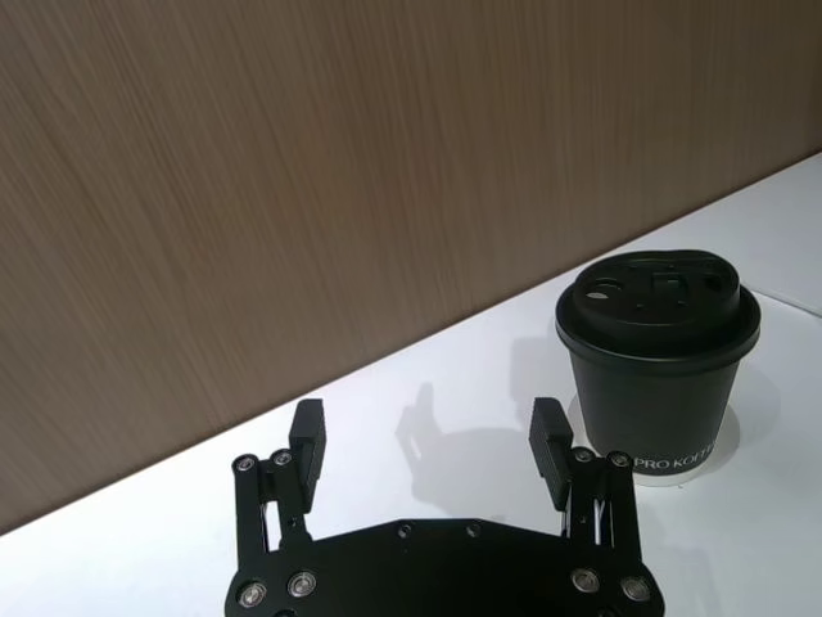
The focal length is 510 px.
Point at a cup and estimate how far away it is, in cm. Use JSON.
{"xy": [656, 361], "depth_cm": 20.4}
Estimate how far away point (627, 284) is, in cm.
23.2
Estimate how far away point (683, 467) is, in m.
0.250
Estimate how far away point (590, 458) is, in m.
0.153
